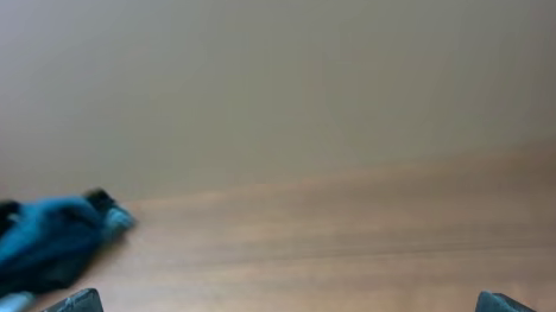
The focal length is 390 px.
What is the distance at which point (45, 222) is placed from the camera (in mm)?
573

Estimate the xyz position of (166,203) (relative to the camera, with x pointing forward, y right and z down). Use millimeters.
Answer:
(743, -210, 91)

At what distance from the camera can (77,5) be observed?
63.3 centimetres

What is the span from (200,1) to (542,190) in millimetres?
520

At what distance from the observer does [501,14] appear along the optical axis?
0.48 meters

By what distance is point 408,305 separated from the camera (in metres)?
0.34

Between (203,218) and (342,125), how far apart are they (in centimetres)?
27.1

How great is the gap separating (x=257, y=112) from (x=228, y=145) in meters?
0.09

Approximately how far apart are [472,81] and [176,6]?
44.3cm

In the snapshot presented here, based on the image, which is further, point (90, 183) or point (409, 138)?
point (90, 183)

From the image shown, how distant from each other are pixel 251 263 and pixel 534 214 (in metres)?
0.33

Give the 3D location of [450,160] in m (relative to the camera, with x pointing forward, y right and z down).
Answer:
(0.560, 0.258, 0.007)

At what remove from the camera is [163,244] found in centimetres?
59.4

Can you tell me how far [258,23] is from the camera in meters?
0.57

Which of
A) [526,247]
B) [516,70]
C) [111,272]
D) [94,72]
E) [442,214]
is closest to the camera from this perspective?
[526,247]

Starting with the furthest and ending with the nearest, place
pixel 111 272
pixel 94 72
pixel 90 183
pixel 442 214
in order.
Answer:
pixel 90 183 > pixel 94 72 > pixel 111 272 > pixel 442 214

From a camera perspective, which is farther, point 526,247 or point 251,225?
point 251,225

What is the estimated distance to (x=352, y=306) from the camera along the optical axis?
0.36m

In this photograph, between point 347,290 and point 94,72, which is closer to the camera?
point 347,290

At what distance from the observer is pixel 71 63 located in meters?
0.69

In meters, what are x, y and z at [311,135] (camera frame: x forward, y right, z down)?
(0.630, 0.056, -0.033)

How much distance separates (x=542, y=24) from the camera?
0.47 metres

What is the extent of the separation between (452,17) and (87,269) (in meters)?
0.64
